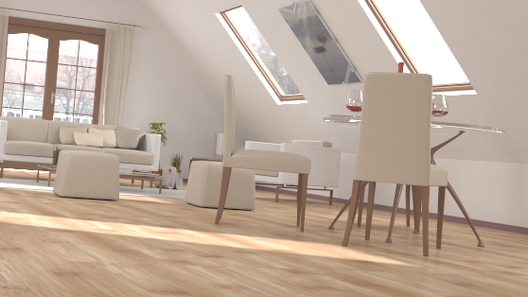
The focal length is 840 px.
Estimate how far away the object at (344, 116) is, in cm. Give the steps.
Opposite edges: (328, 115), (360, 115)
Physical span ≈ 21.5 cm
Span in pixels = 360 - 328 = 32 px
Distance = focal length × physical span / span in pixels = 840 × 21.5 / 32 = 564.4 cm
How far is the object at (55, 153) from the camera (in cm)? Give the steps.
Opposite edges: (53, 143), (54, 166)
Physical span ≈ 24.1 cm
Span in pixels = √((54 - 53)² + (166 - 143)²) = 23 px
Distance = focal length × physical span / span in pixels = 840 × 24.1 / 23 = 880.2 cm
